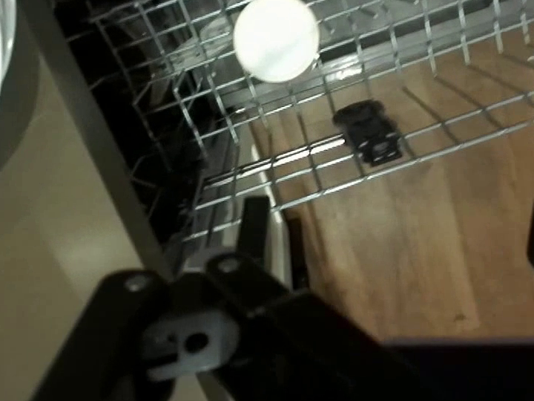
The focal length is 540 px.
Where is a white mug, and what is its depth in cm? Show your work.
Pixel: (276, 37)
Edges: (234, 42), (310, 10)
Size in pixels = √((310 − 234)² + (42 − 10)²) = 82 px
Actual size ≈ 7.9 cm
Distance = focal length × actual size ÷ size in pixels = 540 × 7.9 ÷ 82 = 52.0 cm
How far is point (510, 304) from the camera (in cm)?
152.7
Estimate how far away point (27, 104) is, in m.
0.301
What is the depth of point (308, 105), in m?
1.273
